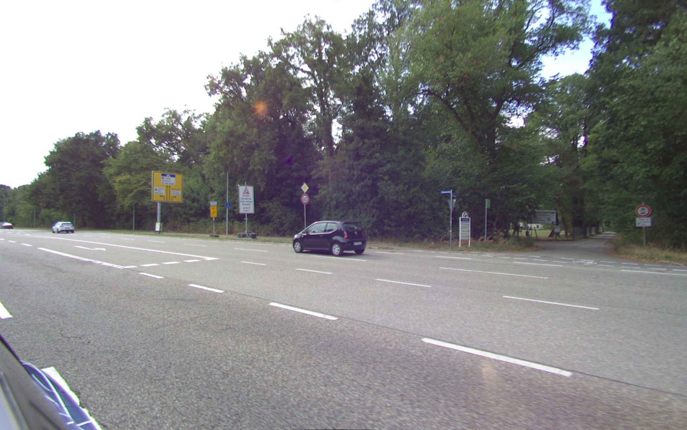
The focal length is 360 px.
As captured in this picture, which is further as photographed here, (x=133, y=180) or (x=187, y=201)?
(x=133, y=180)

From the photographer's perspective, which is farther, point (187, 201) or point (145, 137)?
point (145, 137)

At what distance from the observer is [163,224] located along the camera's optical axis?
50644mm

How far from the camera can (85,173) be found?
63196 millimetres

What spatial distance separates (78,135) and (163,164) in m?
25.1

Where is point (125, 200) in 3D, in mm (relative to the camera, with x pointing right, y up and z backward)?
(-30399, 1873, -50897)

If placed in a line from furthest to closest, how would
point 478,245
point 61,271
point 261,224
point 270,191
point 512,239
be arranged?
point 261,224 → point 270,191 → point 512,239 → point 478,245 → point 61,271

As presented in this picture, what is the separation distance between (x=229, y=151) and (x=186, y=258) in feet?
59.7

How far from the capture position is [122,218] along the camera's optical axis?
64355 mm

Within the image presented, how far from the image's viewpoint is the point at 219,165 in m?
38.2

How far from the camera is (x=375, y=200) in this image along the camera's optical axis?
77.5 ft

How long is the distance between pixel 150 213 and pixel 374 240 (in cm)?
4608

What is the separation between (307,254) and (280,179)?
21307mm

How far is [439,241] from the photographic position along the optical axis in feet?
77.2

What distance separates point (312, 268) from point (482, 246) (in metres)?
13.3

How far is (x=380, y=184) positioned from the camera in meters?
25.7

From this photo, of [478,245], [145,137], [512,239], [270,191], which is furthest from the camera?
[145,137]

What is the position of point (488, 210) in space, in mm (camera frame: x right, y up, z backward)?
(10508, 209, -24864)

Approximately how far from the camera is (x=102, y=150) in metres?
67.6

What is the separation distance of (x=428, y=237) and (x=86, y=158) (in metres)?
66.2

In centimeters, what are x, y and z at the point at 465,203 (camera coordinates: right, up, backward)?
(826, 65, -2314)

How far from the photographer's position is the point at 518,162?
2732 centimetres

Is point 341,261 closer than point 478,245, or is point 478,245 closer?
point 341,261
